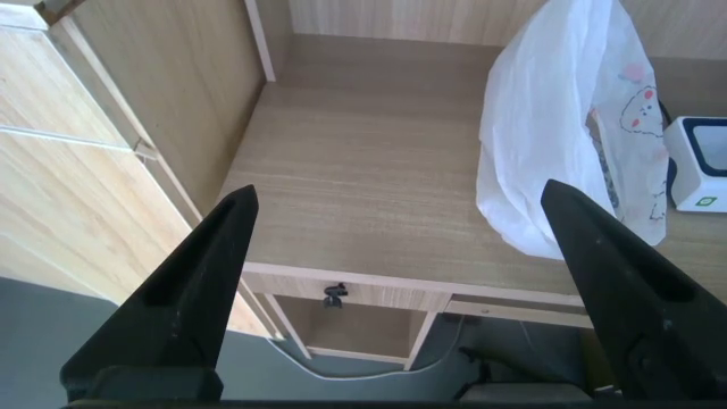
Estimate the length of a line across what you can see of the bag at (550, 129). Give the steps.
Actual size ≈ 22.6 cm
Opposite edges: (481, 129), (661, 129)
Size in pixels = 661 - 481 = 180 px
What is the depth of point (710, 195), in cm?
44.5
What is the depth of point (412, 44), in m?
0.659
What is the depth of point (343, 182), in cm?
48.6
